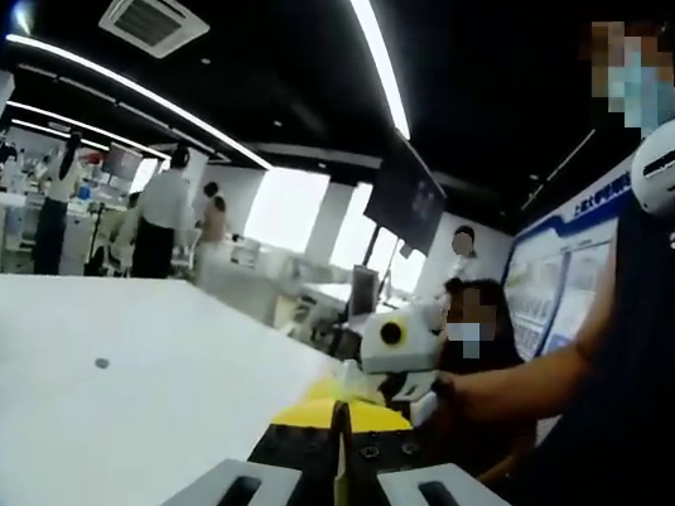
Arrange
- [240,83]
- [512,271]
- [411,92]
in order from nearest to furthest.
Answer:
[411,92] → [240,83] → [512,271]

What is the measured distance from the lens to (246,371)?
610 mm

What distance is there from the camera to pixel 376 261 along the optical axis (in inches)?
156.46

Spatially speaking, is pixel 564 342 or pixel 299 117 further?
pixel 299 117

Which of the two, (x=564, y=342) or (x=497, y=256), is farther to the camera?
(x=497, y=256)

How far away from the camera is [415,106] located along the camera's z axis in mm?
2270

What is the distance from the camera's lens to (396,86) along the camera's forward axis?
5.429ft

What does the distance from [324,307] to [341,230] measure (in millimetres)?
2464

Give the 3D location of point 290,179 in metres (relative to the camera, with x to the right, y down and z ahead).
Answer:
(-0.885, -1.395, 4.911)

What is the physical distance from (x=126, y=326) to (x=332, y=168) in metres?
4.394

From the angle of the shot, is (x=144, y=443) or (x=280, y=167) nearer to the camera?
(x=144, y=443)

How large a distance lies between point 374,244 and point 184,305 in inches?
32.10

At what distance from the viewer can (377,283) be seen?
1.201m

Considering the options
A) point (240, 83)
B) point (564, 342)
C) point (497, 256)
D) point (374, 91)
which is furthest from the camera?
point (497, 256)

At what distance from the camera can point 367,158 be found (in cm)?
379.0

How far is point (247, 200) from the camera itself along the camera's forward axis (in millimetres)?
5008

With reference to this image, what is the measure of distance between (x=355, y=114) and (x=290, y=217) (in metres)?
2.390

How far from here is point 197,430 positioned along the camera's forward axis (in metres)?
0.336

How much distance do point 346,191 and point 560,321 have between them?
3.865m

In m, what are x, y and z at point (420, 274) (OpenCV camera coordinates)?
(1.267, 0.318, 3.933)

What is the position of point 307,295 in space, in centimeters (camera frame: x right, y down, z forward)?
(-26.9, 38.0, 234.8)

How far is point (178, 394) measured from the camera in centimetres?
40.8

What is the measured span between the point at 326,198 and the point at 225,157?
2394 mm
